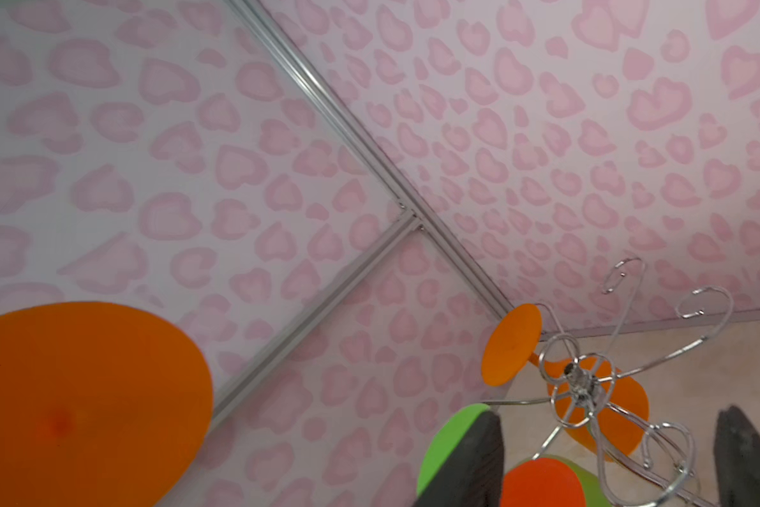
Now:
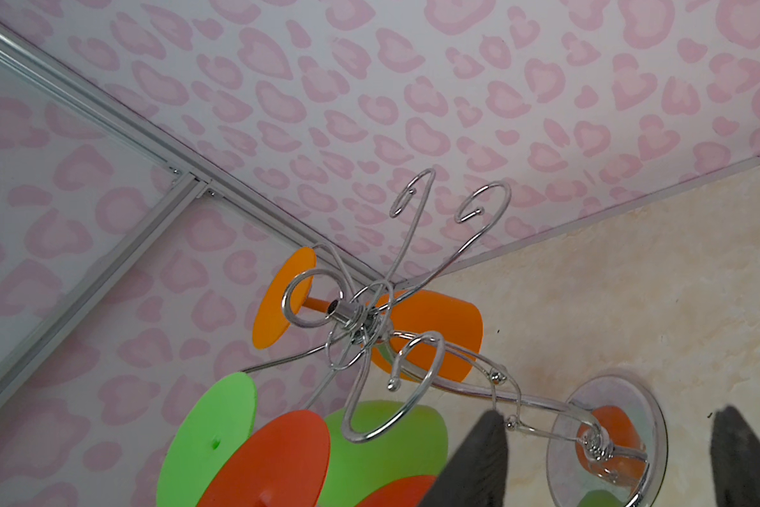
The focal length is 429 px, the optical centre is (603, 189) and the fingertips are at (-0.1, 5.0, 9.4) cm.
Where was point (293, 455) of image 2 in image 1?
[552, 498]
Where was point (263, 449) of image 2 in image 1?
[525, 484]
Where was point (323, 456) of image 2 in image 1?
out of view
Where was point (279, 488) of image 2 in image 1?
out of view
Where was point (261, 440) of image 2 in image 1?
[522, 475]
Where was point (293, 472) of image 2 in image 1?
out of view
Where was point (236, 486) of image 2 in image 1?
out of view
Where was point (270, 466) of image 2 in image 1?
[532, 502]
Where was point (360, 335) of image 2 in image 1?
[583, 400]
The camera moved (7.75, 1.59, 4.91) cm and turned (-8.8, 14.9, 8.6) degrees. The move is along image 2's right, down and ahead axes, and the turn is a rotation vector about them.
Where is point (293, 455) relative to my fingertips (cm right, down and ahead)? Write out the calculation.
Match in image 1: (552, 498)
Lens distortion: small
With the camera's turn undone = (552, 498) rotated by (8.8, -14.9, -8.6) degrees = (485, 431)
Disparity in x = 485 − 293 = 192 px
Pixels from centre = 485 − 603 = -118 px
Depth = (focal length × move right − pixels from centre × move ahead) ÷ disparity = (429 × 7.75 − (-118) × 4.91) ÷ 192 = (3324.75 − (-579.38)) ÷ 192 = 3904.13 ÷ 192 = 20.3 cm
Right of the camera ≈ -14.8 cm
Down from the camera ≈ 11.8 cm
Offset = (right, down, depth) − fingertips = (-14.8, 11.8, 20.3) − (-0.1, 5.0, 9.4) = (-14.7, 6.8, 10.9) cm
Between the fingers? no
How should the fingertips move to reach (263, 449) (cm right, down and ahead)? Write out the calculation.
Match in image 1: (525, 484)
Lens distortion: small
With the camera's turn undone = (525, 484) rotated by (8.8, -14.9, -8.6) degrees = (456, 427)
Disparity in x = 456 − 263 = 193 px
Pixels from centre = 456 − 603 = -147 px
Depth = (focal length × move right − pixels from centre × move ahead) ÷ disparity = (429 × 7.75 − (-147) × 4.91) ÷ 193 = (3324.75 − (-721.77)) ÷ 193 = 4046.52 ÷ 193 = 21.0 cm
Right of the camera ≈ -16.7 cm
Down from the camera ≈ 12.0 cm
Offset = (right, down, depth) − fingertips = (-16.7, 12.0, 21.0) − (-0.1, 5.0, 9.4) = (-16.6, 7.0, 11.6) cm
Between the fingers? no
